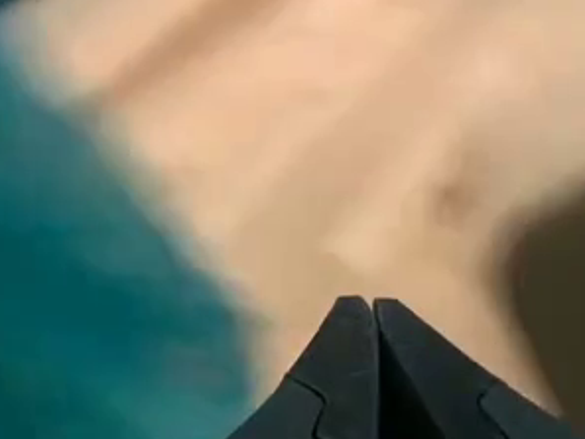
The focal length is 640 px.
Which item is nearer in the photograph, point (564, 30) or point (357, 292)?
point (357, 292)

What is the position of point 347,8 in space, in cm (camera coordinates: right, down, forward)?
(3.2, -12.1, 36.4)

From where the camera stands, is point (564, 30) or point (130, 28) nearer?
point (130, 28)

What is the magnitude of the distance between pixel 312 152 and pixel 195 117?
2.45 inches

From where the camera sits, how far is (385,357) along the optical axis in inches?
3.29

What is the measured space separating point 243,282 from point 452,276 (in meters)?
0.117

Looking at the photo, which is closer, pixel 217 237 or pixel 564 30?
pixel 217 237

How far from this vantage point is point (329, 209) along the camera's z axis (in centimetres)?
32.9

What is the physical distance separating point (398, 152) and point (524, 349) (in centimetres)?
13.0

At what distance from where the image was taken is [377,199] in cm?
34.0

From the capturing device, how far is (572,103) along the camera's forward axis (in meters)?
0.406

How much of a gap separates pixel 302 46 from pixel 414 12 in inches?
3.19

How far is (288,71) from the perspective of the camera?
0.341 m

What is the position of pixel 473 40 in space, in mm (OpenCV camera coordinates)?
(113, -112, 391)

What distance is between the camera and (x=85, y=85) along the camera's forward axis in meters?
0.301

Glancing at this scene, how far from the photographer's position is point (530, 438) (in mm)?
60

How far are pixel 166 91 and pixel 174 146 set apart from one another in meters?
0.028

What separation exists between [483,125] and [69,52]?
0.232 meters

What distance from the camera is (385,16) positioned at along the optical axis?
37.1 cm

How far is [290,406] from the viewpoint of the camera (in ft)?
0.220

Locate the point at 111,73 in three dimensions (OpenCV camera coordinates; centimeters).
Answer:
(-8.6, -6.9, 30.8)
